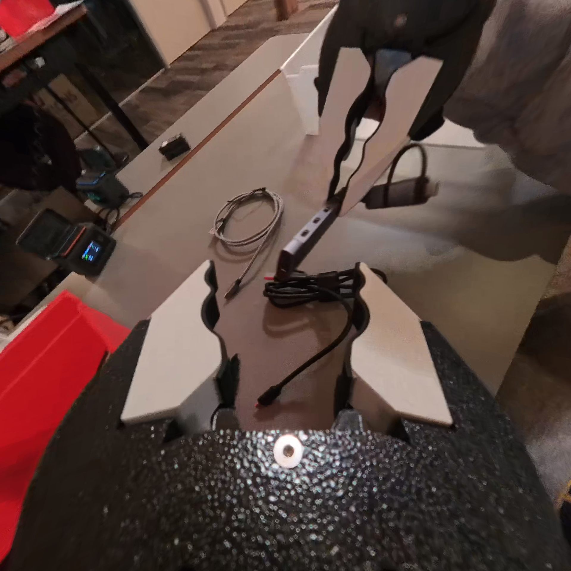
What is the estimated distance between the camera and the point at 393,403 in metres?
0.063

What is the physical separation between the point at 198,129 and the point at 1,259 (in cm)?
45.9

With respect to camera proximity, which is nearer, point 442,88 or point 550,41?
point 442,88

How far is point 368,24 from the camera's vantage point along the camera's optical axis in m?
0.147

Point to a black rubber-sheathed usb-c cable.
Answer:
(271, 395)

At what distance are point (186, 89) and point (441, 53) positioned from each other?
345.3 centimetres

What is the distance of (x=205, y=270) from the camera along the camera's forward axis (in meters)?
0.118

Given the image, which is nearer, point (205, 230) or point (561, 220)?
point (561, 220)

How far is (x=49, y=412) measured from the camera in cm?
26.6

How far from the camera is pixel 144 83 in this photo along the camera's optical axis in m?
3.122

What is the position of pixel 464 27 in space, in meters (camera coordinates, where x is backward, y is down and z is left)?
(-0.134, -0.144, -0.100)

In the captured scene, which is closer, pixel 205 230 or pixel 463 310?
pixel 463 310

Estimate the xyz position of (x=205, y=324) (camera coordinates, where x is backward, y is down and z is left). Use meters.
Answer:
(-0.088, 0.014, 0.029)

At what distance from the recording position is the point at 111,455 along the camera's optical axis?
52 mm

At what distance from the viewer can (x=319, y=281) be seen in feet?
0.831

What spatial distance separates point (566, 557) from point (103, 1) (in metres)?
4.559

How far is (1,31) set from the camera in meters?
1.456

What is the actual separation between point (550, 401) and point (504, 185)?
22.4 centimetres
